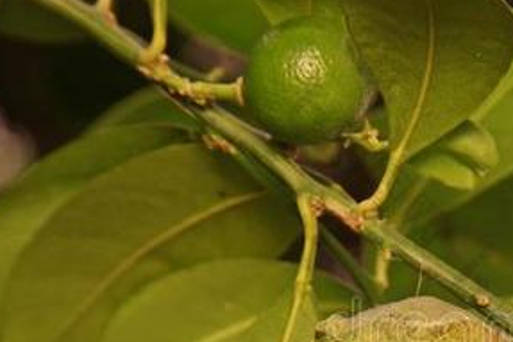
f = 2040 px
From where the picture was taken, the green unripe lime seen at (304, 81) is about 0.26 meters away.
